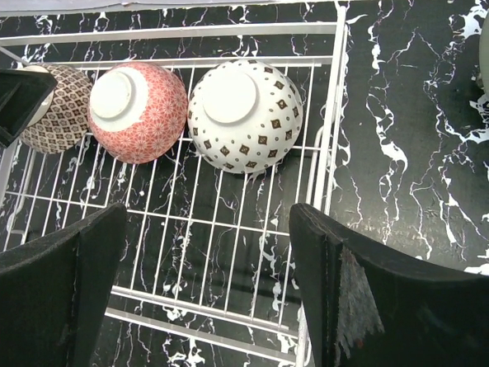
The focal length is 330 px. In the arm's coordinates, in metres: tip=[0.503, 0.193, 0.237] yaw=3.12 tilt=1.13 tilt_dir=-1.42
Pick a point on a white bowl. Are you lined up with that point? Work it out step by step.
White bowl: pixel (244, 105)
Spot straight below the gripper: (279, 230)
Gap right in the picture ≈ -0.009 m
Gap up in the picture ≈ 0.099 m
Picture right, in the arm's axes = (cos(yaw), sin(yaw)) = (cos(3.12), sin(3.12)) = (-1.000, 0.022)
Picture up, in the arm's axes = (-sin(yaw), cos(yaw)) = (-0.022, -1.000)
Move = gap right × picture right + gap up × picture up = -0.009 × (-1.000, 0.022) + 0.099 × (-0.022, -1.000) = (0.007, -0.099) m
New position = tip + move = (0.503, 0.193) + (0.007, -0.099) = (0.510, 0.094) m
Distance to move = √(0.007² + (-0.099)²) = 0.099 m
Lined up (within 0.02 m)? 0.099 ≥ 0.02, so no
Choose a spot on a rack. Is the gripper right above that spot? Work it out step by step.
Rack: pixel (316, 156)
Spot straight below the gripper: (279, 230)
Gap right in the picture ≈ 0.043 m
Gap up in the picture ≈ 0.076 m
Picture right, in the arm's axes = (cos(yaw), sin(yaw)) = (cos(3.12), sin(3.12)) = (-1.000, 0.022)
Picture up, in the arm's axes = (-sin(yaw), cos(yaw)) = (-0.022, -1.000)
Move = gap right × picture right + gap up × picture up = 0.043 × (-1.000, 0.022) + 0.076 × (-0.022, -1.000) = (-0.045, -0.075) m
New position = tip + move = (0.503, 0.193) + (-0.045, -0.075) = (0.458, 0.118) m
Distance to move = √((-0.045)² + (-0.075)²) = 0.087 m
Lined up (within 0.02 m)? 0.087 ≥ 0.02, so no
